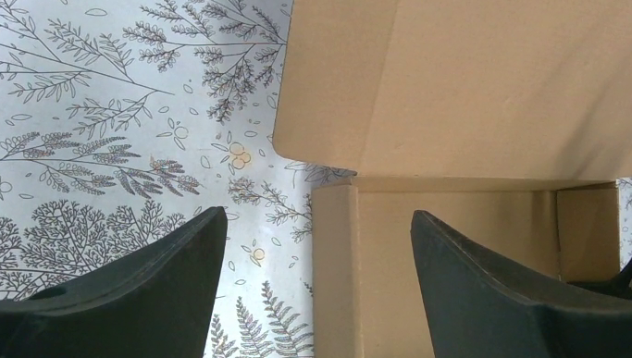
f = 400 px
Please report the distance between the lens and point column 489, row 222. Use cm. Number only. 34.8
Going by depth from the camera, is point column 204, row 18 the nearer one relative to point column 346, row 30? no
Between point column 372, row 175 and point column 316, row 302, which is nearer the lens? point column 372, row 175
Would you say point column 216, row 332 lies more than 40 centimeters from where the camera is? no
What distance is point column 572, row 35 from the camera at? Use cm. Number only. 23.8
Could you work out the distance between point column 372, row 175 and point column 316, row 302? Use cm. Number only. 10.6
